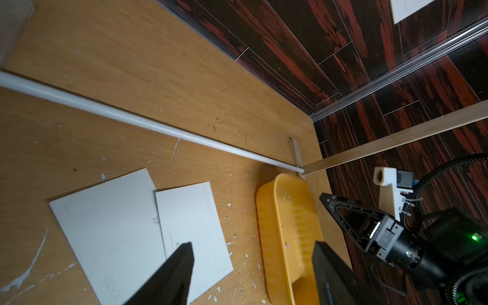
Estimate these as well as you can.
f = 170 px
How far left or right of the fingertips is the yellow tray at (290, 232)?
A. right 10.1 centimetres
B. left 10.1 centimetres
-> A. right 10.1 centimetres
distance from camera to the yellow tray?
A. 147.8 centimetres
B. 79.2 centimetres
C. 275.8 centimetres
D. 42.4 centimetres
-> D. 42.4 centimetres
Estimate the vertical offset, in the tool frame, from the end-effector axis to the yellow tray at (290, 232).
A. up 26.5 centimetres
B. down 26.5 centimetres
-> B. down 26.5 centimetres
